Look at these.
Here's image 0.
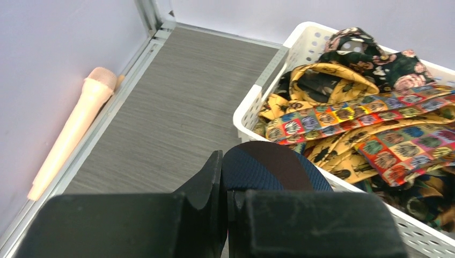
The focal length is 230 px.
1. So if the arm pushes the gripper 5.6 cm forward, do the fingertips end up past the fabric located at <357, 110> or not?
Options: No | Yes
No
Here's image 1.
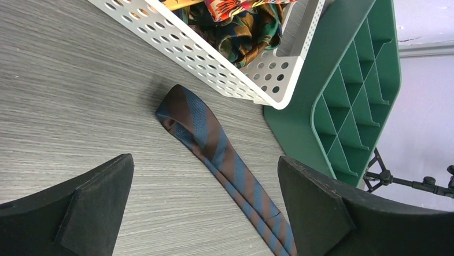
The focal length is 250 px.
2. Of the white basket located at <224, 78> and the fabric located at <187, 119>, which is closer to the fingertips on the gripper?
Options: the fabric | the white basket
the fabric
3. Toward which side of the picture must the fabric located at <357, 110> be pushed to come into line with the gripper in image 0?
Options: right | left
left
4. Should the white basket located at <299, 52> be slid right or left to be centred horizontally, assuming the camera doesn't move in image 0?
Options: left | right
left
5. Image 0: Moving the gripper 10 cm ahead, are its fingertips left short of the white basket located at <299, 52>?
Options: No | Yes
Yes
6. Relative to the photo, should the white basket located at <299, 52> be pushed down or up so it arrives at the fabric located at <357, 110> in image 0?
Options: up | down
down
